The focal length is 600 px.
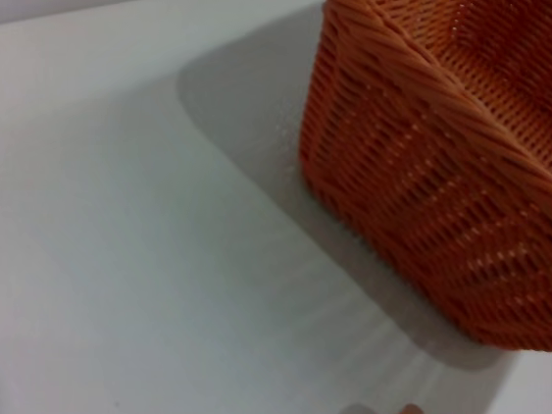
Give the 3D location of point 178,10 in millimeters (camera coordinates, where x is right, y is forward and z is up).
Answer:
(-52, 324, 106)

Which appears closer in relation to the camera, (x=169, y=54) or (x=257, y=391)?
(x=257, y=391)

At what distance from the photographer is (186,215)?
0.246 metres

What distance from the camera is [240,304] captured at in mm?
232

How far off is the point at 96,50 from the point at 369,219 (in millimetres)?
147

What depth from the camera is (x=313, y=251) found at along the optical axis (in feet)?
0.873

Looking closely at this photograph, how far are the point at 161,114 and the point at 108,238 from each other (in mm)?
75

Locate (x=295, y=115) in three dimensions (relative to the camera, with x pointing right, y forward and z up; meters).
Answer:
(0.010, 0.318, 0.049)

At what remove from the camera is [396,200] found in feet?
0.804

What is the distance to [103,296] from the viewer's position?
0.685ft

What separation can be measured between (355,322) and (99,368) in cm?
10.9

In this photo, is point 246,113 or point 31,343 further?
point 246,113

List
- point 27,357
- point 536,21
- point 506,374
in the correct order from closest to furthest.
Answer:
point 27,357, point 506,374, point 536,21

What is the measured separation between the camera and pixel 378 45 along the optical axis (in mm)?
204

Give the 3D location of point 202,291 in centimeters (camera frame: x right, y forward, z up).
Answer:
(-2.8, 22.8, -3.3)

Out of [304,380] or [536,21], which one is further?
[536,21]

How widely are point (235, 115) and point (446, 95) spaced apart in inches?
4.89

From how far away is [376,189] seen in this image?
0.251 metres

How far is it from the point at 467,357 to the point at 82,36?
0.229m

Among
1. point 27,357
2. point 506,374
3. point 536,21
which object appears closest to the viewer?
point 27,357

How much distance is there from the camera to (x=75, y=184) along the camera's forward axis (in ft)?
0.756

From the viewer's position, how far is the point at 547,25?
41.1 cm

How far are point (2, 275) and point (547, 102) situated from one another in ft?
1.227
